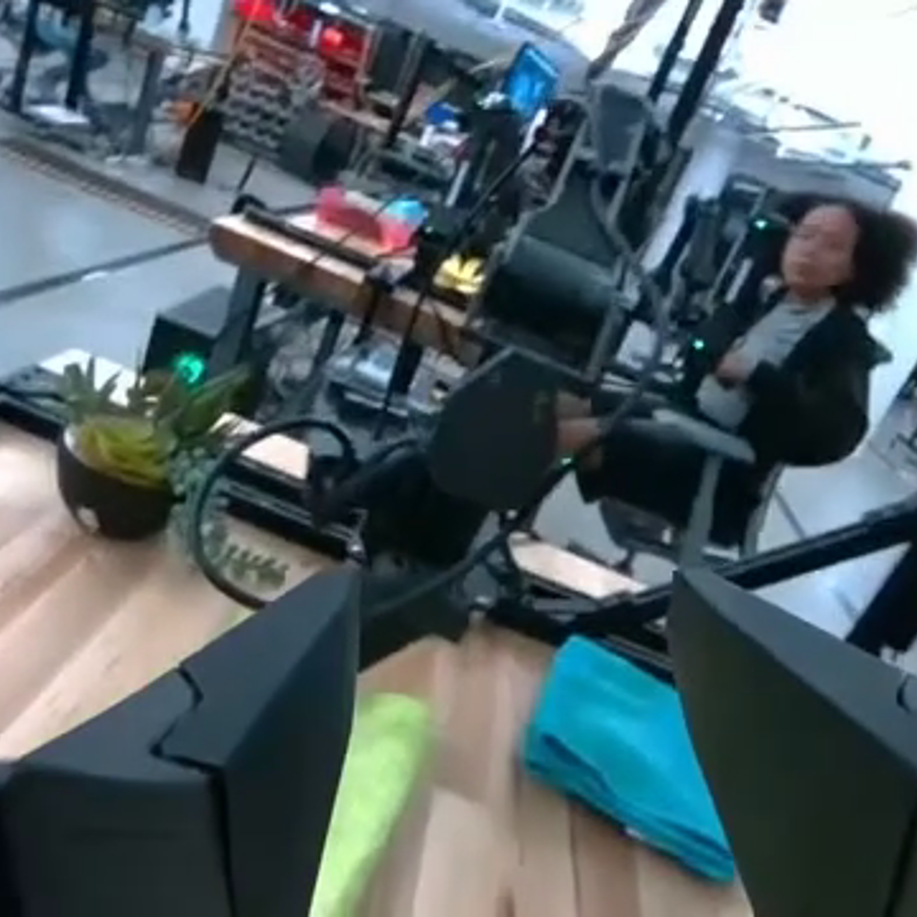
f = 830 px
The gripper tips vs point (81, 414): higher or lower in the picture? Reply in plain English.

The gripper tips are lower in the picture.

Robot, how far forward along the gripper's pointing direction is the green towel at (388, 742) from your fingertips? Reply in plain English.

12.5 inches in the pointing direction.

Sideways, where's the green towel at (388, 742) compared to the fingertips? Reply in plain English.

Roughly 2.0 inches to the left for the green towel at (388, 742).

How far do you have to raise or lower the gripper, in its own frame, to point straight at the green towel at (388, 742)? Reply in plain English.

Just 10.8 inches down.

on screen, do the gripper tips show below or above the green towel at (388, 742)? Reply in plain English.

The gripper tips appear above the green towel at (388, 742) in the frame.

